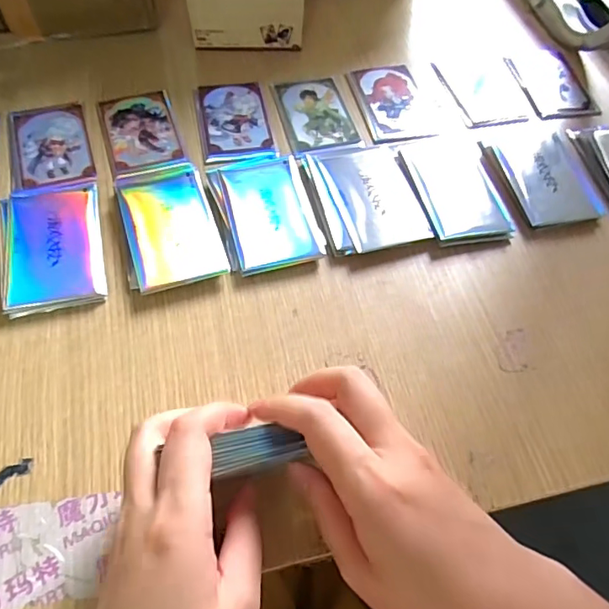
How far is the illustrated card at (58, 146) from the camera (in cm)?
40.2
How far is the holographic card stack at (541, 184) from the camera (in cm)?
40.7
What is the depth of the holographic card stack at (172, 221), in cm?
36.4
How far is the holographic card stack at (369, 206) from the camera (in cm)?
38.6
